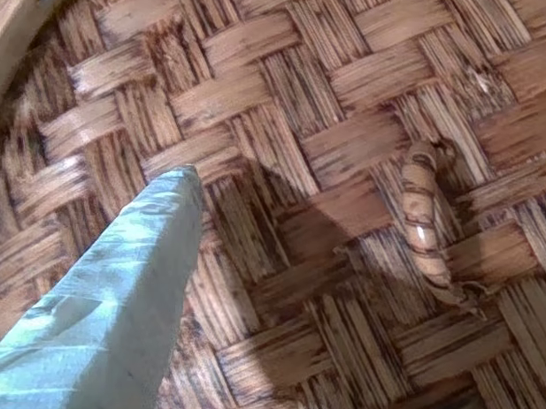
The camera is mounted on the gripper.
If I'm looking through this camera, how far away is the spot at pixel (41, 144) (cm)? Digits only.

16.4

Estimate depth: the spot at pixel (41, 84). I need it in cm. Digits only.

16.9

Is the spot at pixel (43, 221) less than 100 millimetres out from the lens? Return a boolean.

false

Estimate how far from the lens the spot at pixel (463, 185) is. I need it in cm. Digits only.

13.2

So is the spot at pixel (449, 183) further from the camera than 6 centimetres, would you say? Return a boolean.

true

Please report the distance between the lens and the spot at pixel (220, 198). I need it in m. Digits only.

0.147

